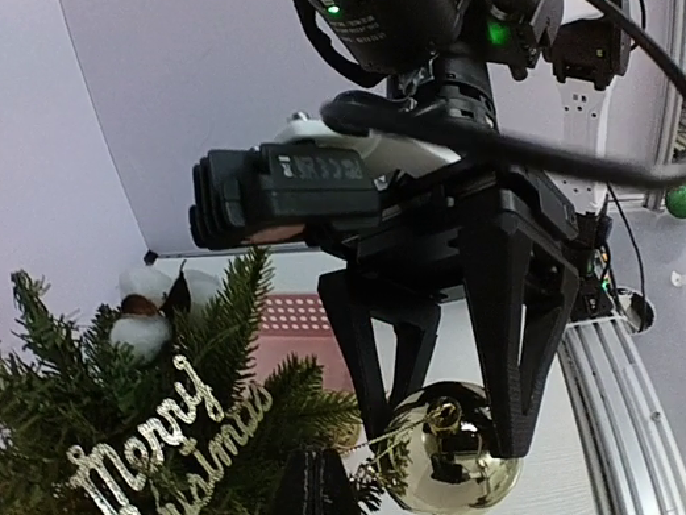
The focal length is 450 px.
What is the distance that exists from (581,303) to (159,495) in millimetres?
617

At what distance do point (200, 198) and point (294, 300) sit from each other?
497mm

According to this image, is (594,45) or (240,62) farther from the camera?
(240,62)

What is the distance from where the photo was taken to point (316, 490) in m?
0.076

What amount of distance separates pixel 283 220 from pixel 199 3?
64.7 centimetres

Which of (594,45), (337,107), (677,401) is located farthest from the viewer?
(677,401)

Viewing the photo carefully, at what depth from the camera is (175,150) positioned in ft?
2.484

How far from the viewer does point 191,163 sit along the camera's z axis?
77.5cm

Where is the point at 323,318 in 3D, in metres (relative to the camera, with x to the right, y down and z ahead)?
(-0.027, 0.084, 0.620)

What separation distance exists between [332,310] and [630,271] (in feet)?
2.145

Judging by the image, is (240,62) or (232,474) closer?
(232,474)

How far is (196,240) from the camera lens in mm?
124

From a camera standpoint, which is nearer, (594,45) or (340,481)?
(340,481)

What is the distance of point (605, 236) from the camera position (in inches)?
21.53

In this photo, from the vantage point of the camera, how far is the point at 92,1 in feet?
1.893

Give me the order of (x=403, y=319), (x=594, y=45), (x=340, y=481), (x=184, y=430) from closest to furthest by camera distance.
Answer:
(x=340, y=481), (x=184, y=430), (x=403, y=319), (x=594, y=45)

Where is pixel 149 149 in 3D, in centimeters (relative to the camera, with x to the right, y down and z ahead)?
(-35.6, -19.7, 75.7)

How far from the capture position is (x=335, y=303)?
0.185 meters

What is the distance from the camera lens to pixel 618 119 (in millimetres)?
673

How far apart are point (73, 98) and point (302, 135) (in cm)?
72.7

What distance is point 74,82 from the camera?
64.1 cm

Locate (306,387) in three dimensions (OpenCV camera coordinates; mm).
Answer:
(-19, 68, 228)

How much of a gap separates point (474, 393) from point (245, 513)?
106 mm
